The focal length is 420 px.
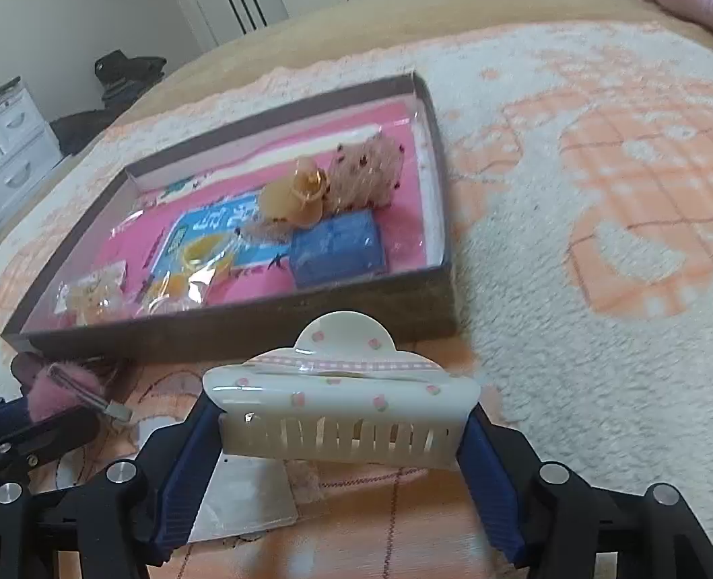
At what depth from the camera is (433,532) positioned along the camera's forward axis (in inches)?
4.26

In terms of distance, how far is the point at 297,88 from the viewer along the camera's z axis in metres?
0.456

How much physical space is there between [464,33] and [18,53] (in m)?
2.191

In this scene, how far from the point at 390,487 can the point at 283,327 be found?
7.7 centimetres

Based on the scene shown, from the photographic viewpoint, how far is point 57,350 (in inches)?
7.92

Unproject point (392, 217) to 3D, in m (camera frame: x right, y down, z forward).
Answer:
(0.020, -0.040, 0.227)

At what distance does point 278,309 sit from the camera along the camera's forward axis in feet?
0.515

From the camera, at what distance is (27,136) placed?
3.857ft

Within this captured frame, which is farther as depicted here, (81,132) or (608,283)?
(81,132)

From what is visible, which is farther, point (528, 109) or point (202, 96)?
point (202, 96)

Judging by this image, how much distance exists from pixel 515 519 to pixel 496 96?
1.030 feet

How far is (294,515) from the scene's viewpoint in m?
0.123

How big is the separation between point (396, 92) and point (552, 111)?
0.122m

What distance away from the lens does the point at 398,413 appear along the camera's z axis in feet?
0.333

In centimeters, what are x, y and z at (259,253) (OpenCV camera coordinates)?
(-5.7, -2.2, 24.0)

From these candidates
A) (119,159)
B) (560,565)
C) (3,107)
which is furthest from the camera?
(3,107)

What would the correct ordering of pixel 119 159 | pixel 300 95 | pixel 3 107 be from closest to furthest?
pixel 300 95, pixel 119 159, pixel 3 107

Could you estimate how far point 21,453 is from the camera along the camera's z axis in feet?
0.384

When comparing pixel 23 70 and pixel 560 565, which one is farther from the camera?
pixel 23 70

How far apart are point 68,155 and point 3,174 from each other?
33.4cm

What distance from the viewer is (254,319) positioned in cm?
16.2

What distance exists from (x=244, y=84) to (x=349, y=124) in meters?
0.388

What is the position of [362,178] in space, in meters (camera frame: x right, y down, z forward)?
(0.003, -0.052, 0.189)
